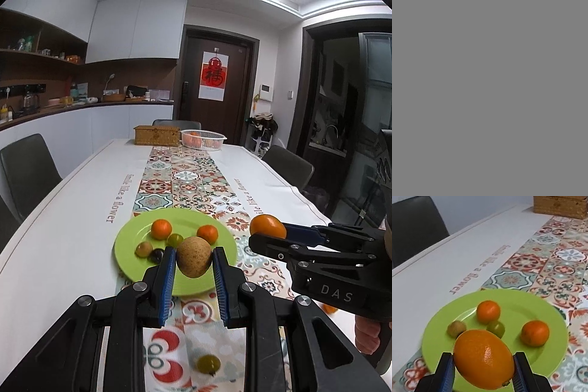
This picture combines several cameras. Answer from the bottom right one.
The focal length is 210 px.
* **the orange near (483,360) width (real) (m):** 0.04
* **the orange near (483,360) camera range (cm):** 10
